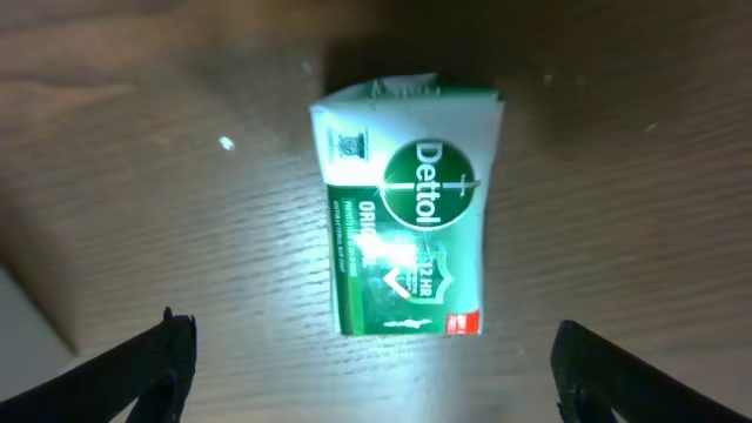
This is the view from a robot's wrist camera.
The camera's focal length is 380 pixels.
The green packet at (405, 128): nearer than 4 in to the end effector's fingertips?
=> Yes
